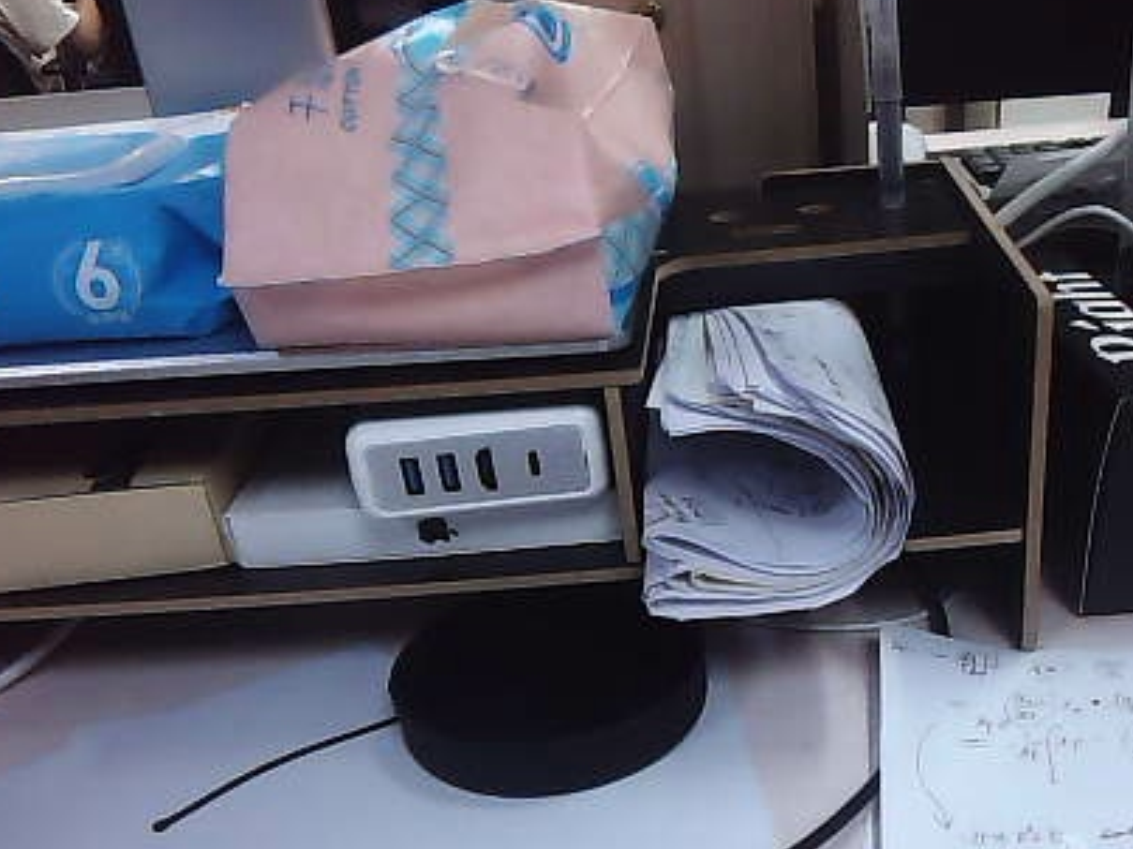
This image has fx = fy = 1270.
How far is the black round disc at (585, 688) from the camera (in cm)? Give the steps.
Real span ≈ 9.5 cm
Opposite edges: (395, 714), (707, 672)
Apparent span = √((707 - 395)² + (714 - 672)²) = 315 px
Depth = focal length × real span / apparent span = 1270 × 9.5 / 315 = 38.3 cm
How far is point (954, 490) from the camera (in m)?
0.430
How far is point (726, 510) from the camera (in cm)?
38.4
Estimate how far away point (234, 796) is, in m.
0.383
